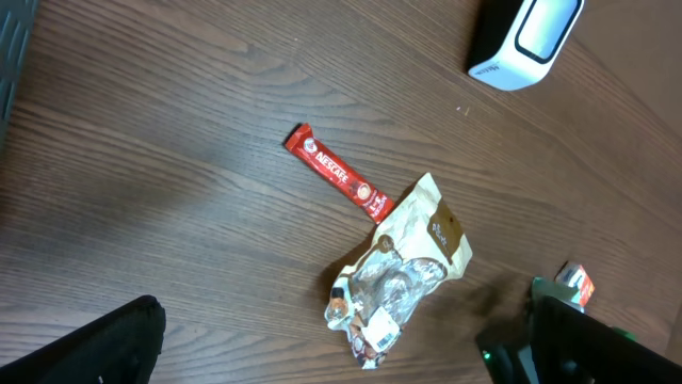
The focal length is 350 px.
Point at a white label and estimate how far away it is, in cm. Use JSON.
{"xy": [382, 330], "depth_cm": 41.8}
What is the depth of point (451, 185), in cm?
47.4
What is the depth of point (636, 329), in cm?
76.9
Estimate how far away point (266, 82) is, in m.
0.35
